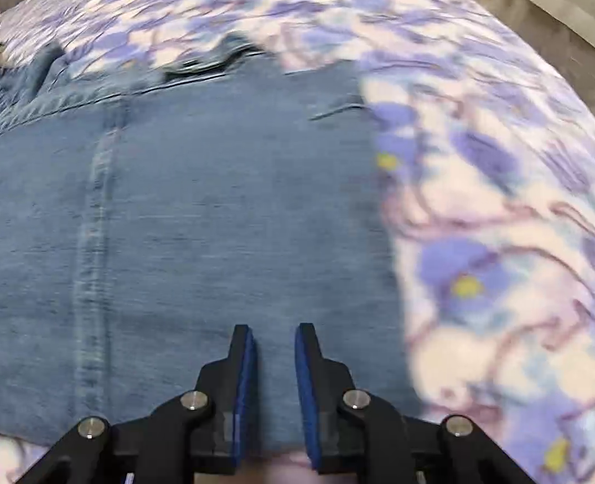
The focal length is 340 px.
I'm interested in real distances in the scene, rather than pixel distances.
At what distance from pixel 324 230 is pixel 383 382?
0.222 feet

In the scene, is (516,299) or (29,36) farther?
(29,36)

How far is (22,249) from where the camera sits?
140 mm

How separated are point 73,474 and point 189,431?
29 mm

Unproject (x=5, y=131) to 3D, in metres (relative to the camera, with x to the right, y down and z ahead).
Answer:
(-0.241, -0.095, 0.192)

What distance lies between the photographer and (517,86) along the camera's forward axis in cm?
22.4

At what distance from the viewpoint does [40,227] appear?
0.488 feet

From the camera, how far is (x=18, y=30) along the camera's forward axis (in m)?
0.446

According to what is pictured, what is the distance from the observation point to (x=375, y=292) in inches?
5.21

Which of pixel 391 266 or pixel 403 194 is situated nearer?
pixel 391 266

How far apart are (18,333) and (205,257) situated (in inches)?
3.97

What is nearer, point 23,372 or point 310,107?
point 23,372

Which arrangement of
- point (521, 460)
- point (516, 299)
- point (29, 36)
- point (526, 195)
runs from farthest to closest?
point (29, 36) > point (526, 195) > point (516, 299) > point (521, 460)

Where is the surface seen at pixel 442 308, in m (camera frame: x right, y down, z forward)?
(0.062, 0.028, 0.134)

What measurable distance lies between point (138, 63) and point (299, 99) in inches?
6.91

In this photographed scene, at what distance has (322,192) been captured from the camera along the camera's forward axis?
155 mm

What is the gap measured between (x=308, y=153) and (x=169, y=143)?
82 mm

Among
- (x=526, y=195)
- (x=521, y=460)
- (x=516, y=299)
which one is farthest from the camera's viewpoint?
(x=526, y=195)

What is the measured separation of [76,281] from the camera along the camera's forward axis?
0.133 m

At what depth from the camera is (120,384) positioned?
11.0 centimetres

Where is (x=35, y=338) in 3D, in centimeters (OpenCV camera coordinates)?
(-11.7, 4.3, 11.4)

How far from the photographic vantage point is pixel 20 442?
9.3cm

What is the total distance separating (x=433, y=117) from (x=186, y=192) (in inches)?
6.08
